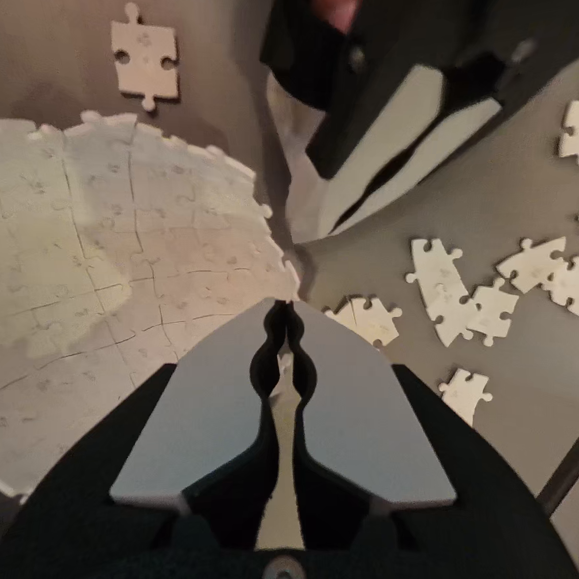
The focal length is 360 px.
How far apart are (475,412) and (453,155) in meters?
0.17

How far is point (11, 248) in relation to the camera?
0.14 metres

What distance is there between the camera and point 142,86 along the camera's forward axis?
6.97 inches

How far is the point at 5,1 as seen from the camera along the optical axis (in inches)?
6.60

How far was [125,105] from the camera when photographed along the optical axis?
0.18 m

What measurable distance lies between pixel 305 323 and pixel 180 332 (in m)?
0.10

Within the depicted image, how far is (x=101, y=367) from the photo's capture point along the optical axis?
16.6cm

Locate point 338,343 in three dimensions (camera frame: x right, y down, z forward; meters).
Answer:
(0.014, 0.017, 0.102)

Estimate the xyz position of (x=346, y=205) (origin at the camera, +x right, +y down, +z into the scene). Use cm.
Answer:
(2.2, -3.1, 14.8)

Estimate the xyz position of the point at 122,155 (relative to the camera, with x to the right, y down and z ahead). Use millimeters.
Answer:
(-62, -47, 138)

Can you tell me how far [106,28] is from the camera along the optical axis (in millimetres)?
174

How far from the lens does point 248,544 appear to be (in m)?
0.22

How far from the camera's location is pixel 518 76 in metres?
0.12

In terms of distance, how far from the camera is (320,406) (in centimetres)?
7.9
